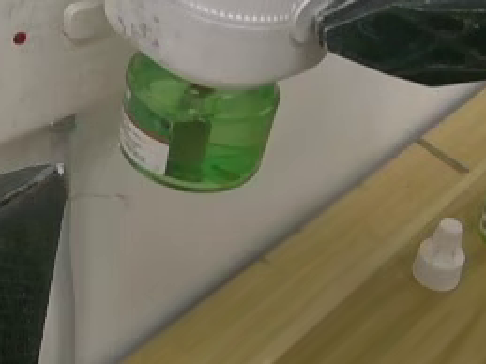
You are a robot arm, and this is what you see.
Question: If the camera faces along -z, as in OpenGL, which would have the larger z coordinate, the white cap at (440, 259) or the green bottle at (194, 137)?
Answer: the green bottle

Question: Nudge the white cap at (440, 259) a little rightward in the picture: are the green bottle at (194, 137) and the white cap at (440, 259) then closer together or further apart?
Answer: further apart

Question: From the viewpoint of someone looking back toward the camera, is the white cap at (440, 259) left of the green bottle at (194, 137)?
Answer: yes

